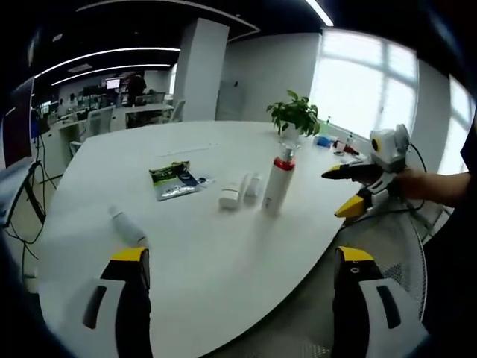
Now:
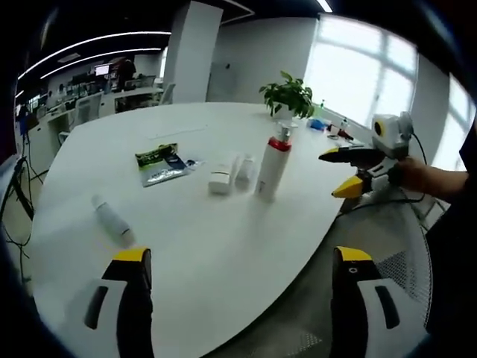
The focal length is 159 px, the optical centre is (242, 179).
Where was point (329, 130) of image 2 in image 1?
[335, 146]
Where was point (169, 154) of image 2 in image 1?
[182, 171]
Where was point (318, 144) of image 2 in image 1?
[324, 161]
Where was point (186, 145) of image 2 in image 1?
[198, 163]
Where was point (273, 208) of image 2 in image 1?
[279, 222]
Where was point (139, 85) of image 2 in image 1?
[149, 101]
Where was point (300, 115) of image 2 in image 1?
[307, 133]
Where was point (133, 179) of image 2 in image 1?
[148, 193]
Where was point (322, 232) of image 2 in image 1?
[324, 244]
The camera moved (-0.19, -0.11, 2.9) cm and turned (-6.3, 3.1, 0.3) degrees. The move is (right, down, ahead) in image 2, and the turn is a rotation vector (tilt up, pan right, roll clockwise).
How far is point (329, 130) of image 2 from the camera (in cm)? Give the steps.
Match in image 1: (335, 146)
Lens distortion: too large to triangulate
Estimated depth ≈ 122.6 cm
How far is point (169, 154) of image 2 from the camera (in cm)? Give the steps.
Match in image 1: (182, 171)
Lens distortion: too large to triangulate
Estimated depth ≈ 41.2 cm
